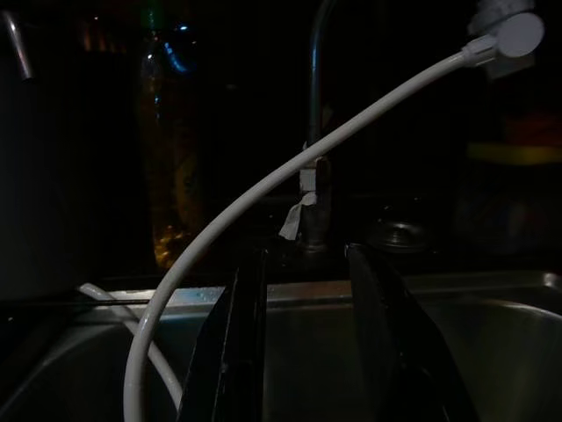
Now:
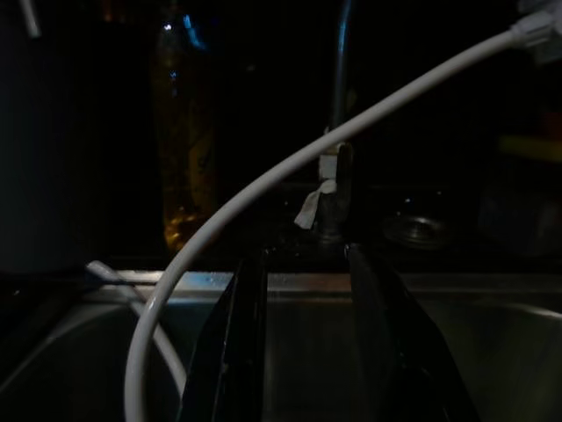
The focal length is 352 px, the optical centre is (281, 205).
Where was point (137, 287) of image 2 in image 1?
[129, 307]
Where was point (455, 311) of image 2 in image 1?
[436, 311]
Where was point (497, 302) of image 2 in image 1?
[474, 300]
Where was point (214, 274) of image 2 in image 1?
[204, 289]
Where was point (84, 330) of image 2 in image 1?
[79, 351]
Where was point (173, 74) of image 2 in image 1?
[156, 99]
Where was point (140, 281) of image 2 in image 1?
[132, 300]
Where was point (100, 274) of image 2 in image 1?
[92, 296]
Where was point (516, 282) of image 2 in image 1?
[491, 279]
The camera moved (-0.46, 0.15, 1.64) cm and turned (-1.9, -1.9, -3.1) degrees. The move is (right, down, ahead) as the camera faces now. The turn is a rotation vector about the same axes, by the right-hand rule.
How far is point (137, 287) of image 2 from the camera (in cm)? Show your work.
Same point in image 1: (129, 307)
Lens distortion: small
Corrected for the turn = (129, 307) rotated by (1.9, 1.9, 3.1) degrees = (139, 285)
Disparity in x = 139 - 137 = 2 px, too small to triangulate
Estimated depth ≈ 33.1 cm
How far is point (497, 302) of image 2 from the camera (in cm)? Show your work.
Same point in image 1: (474, 300)
Lens distortion: small
Corrected for the turn = (474, 300) rotated by (1.9, 1.9, 3.1) degrees = (482, 300)
Disparity in x = 482 - 497 = -15 px
Pixels from centre = 482 - 281 = 201 px
Depth = (focal length · move right - pixels from centre · move ahead) / disparity = (352 · (-0.46) - 201 · 1.64) / (-15) = (-161.92 - 329.64) / (-15) = -491.56 / (-15) = 32.8 cm
